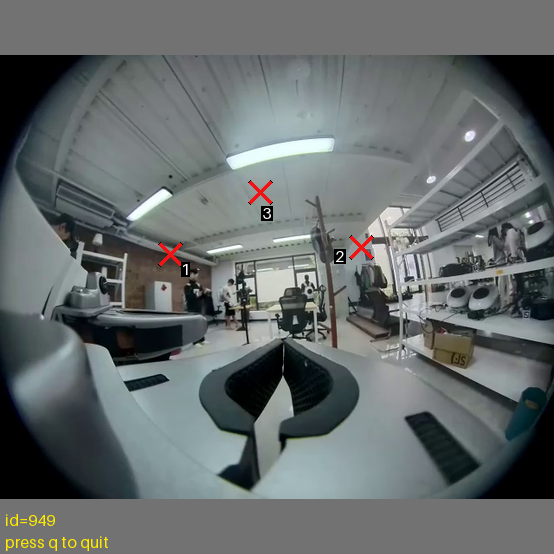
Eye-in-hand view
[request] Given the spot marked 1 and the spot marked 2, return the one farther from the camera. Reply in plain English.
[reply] Comparing the spot marked 1 with the spot marked 2, the object at greater depth is the spot marked 2.
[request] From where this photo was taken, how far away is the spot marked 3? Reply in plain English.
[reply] From the viewpoint of this photo, the spot marked 3 is 2.02 meters away.
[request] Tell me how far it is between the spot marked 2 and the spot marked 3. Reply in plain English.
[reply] distance from the spot marked 2 to the spot marked 3 is roughly 4.00 meters
